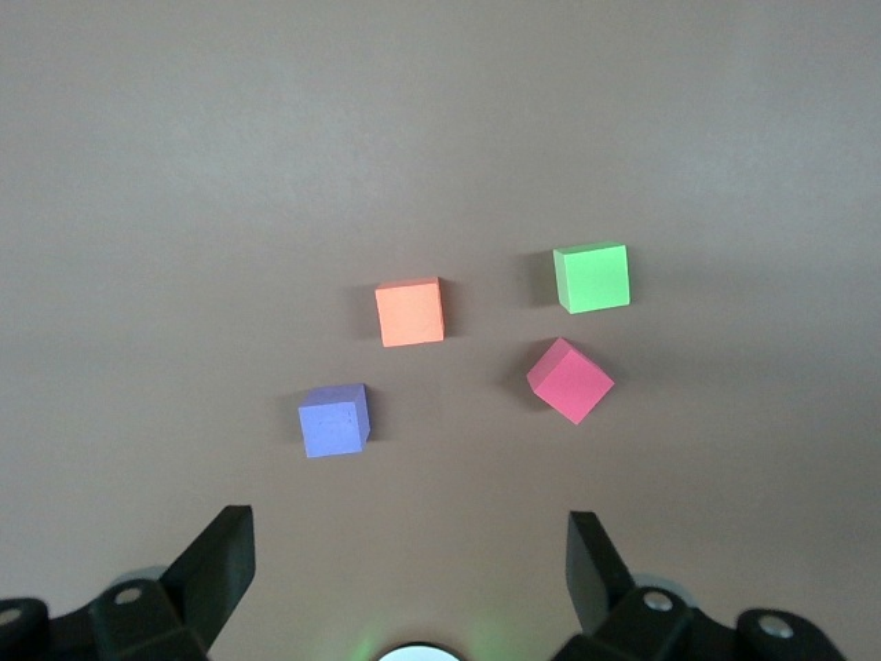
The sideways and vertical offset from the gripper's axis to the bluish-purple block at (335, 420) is 10.8 cm to the left and 6.3 cm down.
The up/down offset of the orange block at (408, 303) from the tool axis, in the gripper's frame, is 6.2 cm up.
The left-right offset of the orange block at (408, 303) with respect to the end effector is 2.7 cm to the left.
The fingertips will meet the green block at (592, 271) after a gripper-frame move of 15.5 cm to the right, 9.4 cm up and 36.8 cm forward.
